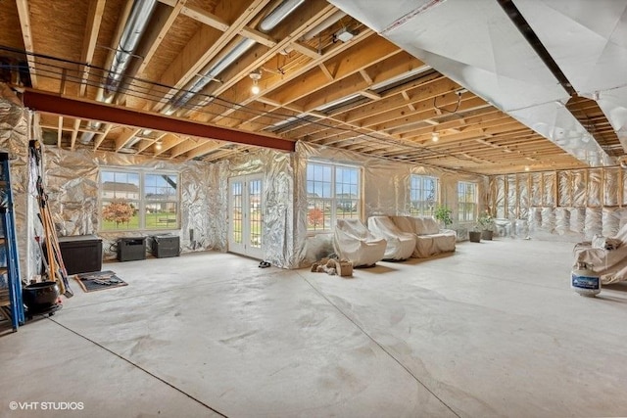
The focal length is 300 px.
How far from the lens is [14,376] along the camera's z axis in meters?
2.01

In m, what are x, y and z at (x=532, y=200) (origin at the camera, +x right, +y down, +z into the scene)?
(7.51, -0.30, 10.14)

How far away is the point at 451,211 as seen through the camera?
9.20 metres

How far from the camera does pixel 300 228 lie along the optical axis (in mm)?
5605

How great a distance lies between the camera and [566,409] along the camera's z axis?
172cm

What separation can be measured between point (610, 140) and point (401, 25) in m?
6.23

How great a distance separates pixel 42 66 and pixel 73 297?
272 centimetres

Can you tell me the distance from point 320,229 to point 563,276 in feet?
14.0

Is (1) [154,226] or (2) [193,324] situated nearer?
(2) [193,324]

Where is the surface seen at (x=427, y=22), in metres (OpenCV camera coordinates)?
(0.61, -0.99, 1.57)

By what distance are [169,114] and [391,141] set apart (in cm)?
388

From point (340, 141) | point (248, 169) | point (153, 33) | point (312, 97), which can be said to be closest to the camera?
point (153, 33)

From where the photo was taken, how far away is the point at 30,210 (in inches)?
140

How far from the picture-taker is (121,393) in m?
1.85

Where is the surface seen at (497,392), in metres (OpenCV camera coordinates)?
(1.17, 1.16, 1.88)

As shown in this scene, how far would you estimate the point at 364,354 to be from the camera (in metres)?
2.33

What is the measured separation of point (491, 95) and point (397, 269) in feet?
11.9

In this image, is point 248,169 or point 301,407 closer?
point 301,407

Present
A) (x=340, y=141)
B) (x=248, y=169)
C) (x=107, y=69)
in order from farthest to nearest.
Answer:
(x=248, y=169)
(x=340, y=141)
(x=107, y=69)

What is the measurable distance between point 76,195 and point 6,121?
334cm

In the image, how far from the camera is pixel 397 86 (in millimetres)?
3359

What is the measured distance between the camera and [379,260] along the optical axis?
19.3ft

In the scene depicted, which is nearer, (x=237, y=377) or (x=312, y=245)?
(x=237, y=377)
